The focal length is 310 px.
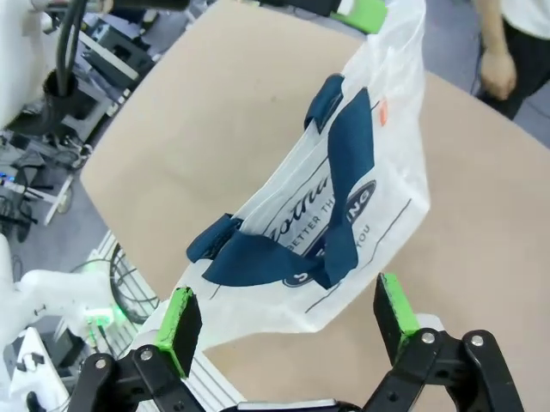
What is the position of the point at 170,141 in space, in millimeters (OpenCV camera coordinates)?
(-201, -151, 602)

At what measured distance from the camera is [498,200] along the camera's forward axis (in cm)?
35.5

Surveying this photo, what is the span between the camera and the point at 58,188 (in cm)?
201.6

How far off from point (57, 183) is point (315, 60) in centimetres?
233.3

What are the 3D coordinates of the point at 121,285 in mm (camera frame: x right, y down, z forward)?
(-361, 170, 694)

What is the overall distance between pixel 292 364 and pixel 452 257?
0.888 ft

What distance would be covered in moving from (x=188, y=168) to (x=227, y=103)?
0.476 ft

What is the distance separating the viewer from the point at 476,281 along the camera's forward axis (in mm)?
339

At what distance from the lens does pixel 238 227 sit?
0.195m

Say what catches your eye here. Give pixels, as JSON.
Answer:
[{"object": "navy handles", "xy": [348, 164]}]

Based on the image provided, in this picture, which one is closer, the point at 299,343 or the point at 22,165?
the point at 299,343

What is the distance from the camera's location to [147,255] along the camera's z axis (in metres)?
0.554

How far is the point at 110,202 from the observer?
63.4cm

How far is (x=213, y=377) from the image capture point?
1.798ft

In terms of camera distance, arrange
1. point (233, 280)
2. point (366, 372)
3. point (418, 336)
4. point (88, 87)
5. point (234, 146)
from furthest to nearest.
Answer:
point (88, 87) → point (234, 146) → point (366, 372) → point (233, 280) → point (418, 336)

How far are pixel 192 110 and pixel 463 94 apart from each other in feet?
1.678

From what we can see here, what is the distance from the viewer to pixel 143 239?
0.566m

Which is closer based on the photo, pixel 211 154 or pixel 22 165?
pixel 211 154
